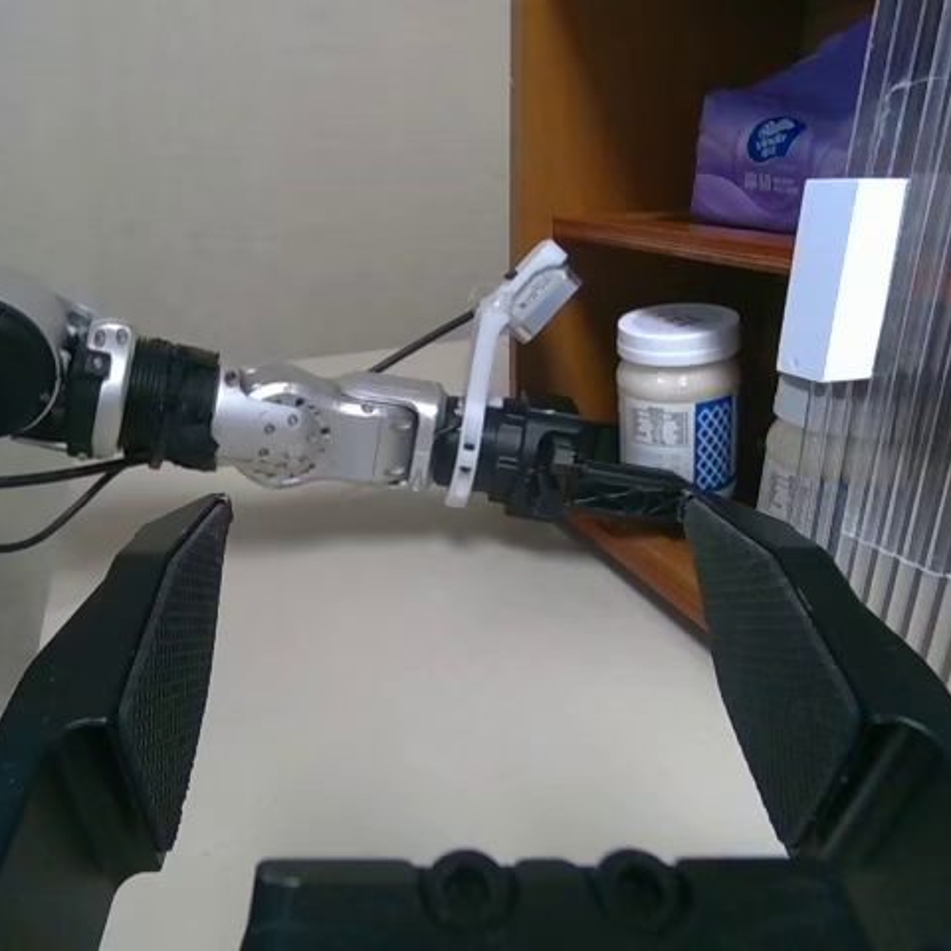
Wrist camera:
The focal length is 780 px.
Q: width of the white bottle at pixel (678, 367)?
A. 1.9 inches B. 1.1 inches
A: A
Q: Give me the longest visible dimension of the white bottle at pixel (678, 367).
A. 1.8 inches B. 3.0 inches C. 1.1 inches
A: B
